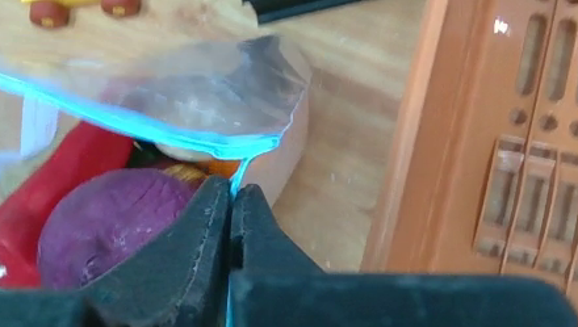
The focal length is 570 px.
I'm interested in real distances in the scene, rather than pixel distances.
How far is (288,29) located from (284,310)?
0.369 metres

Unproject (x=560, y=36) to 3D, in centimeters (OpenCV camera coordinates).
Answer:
(15.6, -7.4, 32.9)

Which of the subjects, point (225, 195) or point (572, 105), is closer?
point (225, 195)

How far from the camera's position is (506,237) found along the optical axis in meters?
0.316

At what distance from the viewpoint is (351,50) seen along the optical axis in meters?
0.375

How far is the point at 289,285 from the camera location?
0.115ft

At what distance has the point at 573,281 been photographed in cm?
30.5

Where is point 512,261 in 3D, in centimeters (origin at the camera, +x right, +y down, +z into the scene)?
(12.0, 5.3, 31.5)

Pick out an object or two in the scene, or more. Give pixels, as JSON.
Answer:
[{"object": "zipper", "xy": [33, 95]}]

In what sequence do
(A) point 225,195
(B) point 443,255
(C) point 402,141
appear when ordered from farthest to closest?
1. (B) point 443,255
2. (C) point 402,141
3. (A) point 225,195

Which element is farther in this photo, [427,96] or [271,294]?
[427,96]

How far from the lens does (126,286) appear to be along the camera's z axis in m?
0.078

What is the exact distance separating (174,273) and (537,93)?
0.294 meters

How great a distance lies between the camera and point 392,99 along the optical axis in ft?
1.188

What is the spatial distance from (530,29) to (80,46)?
320 millimetres

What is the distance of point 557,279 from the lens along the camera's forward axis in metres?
0.308

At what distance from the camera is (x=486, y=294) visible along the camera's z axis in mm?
35

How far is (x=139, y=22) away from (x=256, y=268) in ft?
1.216
